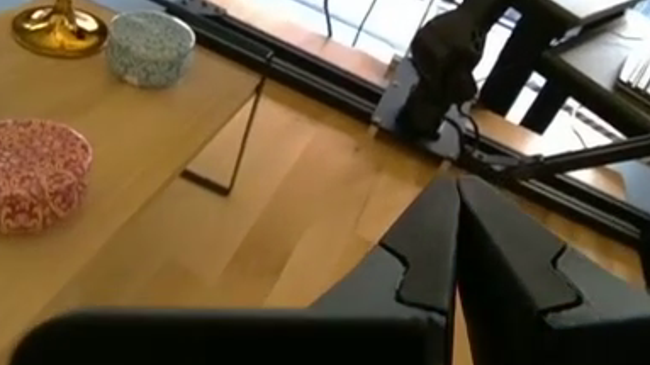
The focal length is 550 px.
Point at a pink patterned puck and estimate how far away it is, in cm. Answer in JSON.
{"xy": [24, 158], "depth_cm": 28.6}
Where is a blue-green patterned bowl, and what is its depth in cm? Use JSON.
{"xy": [151, 39], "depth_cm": 41.2}
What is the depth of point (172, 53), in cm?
40.8
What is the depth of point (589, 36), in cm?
116.4
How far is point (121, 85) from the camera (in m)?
0.411
